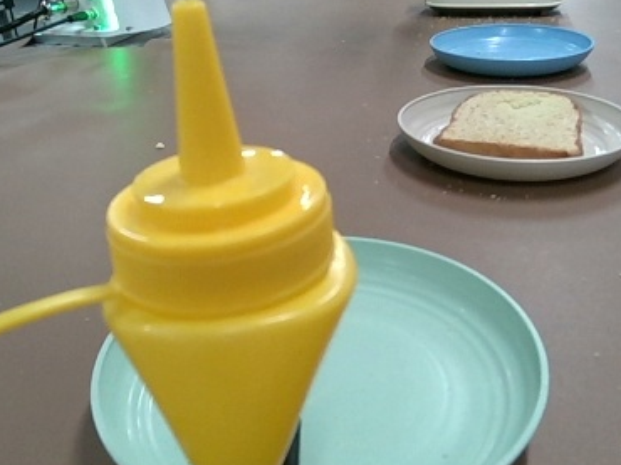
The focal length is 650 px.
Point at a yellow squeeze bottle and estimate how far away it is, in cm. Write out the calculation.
Location: (232, 266)
Edges: (112, 276), (328, 341)
Apparent size = √((328 - 112)² + (341 - 276)²) = 226 px
Physical size ≈ 3.4 cm
Depth = focal length × physical size / apparent size = 650 × 3.4 / 226 = 9.8 cm
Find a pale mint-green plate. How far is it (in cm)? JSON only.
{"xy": [427, 400], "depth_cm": 28.8}
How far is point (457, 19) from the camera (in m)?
1.11
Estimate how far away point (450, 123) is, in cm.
56.5
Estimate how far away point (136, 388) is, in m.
0.29
